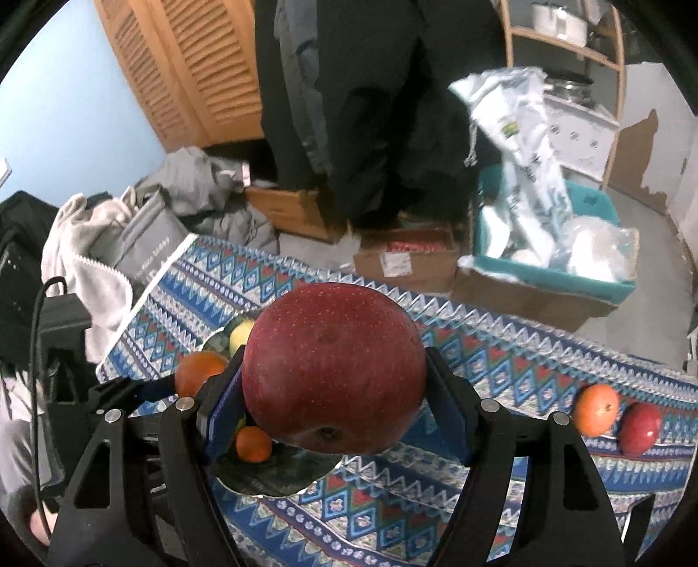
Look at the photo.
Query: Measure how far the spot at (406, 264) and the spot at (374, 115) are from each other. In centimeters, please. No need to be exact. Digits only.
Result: 39
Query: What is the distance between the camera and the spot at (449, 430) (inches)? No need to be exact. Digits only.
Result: 3
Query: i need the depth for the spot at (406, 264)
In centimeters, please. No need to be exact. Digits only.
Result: 68
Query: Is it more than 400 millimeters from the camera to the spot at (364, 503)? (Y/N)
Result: N.
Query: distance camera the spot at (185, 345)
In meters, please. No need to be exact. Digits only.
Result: 0.40
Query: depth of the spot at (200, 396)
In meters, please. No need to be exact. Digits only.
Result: 0.08
